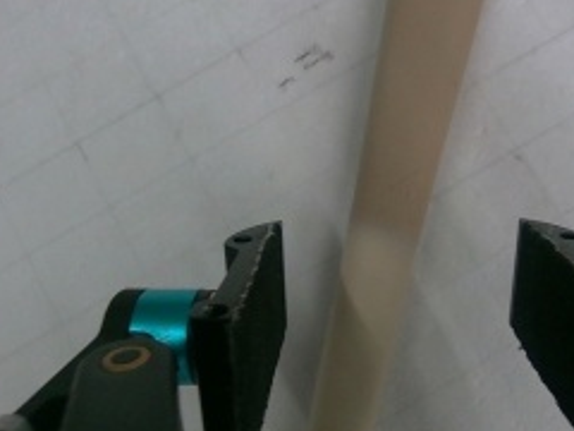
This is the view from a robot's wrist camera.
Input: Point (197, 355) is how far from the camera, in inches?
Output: 2.7 in
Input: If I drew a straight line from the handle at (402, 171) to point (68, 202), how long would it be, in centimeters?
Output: 8.3 cm
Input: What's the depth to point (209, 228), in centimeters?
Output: 12.8 cm
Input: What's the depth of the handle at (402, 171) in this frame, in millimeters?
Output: 119 mm
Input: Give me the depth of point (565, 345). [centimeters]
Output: 7.5 cm
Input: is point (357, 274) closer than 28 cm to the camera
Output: yep
